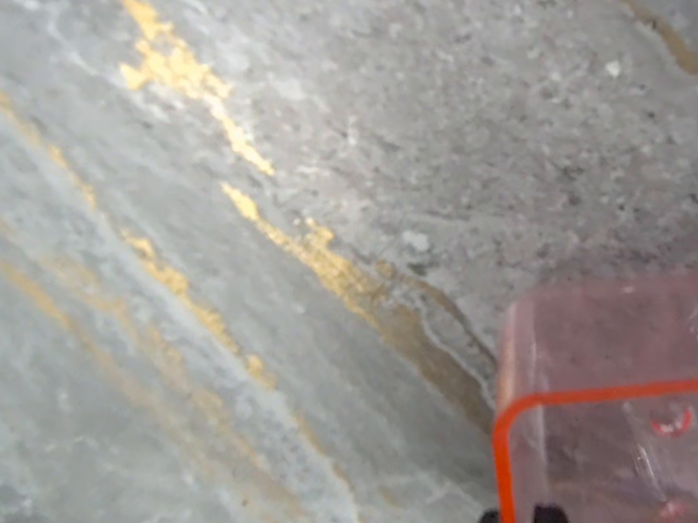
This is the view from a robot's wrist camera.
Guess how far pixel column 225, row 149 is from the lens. Somewhere near 9.7 cm.
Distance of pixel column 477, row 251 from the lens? Its depth is about 9.3 cm.
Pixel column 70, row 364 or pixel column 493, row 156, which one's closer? Pixel column 493, row 156 is in front.
